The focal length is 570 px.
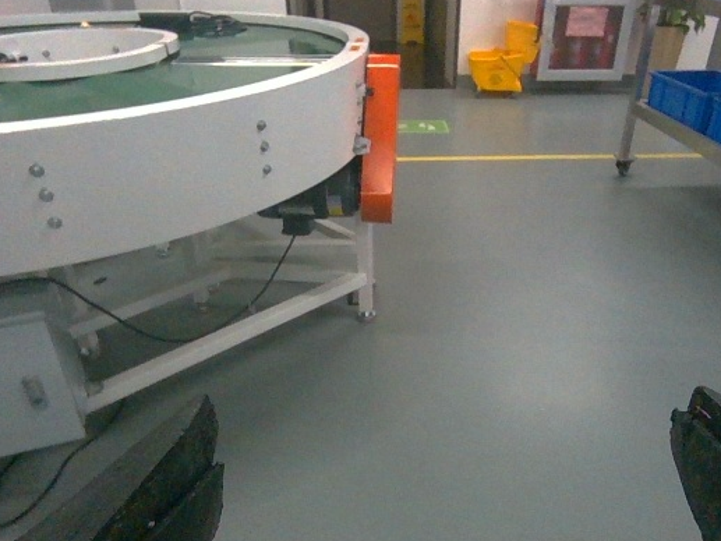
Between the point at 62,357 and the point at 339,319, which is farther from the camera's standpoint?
the point at 339,319

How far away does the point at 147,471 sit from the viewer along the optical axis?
79mm

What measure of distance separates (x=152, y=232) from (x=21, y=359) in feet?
1.191

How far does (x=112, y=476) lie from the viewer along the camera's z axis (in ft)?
0.254

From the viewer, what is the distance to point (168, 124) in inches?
38.75

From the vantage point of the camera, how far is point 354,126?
1.412m

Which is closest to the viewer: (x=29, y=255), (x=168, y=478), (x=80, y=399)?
(x=168, y=478)

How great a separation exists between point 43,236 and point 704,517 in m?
1.038

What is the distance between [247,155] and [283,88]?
0.154 metres

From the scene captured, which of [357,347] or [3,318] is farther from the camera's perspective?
[357,347]

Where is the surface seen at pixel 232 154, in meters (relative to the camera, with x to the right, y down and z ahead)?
(-0.238, -0.218, 1.077)

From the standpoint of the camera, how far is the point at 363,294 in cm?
181.4

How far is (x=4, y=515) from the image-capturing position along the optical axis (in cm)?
128.8

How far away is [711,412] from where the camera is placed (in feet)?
0.286

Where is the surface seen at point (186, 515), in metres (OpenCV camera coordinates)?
(-0.027, 0.038, 0.089)

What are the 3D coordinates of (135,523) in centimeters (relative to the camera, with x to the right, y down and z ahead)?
(-2.9, 3.3, 7.5)

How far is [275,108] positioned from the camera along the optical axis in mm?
1122

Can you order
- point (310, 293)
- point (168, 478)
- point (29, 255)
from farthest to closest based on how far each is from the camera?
point (310, 293) > point (29, 255) > point (168, 478)

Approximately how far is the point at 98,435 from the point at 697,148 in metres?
2.363

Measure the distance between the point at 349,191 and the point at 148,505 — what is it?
4.678ft

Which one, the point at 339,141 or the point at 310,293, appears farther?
the point at 310,293

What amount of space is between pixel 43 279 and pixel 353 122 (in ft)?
2.489

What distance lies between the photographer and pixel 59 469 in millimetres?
1389
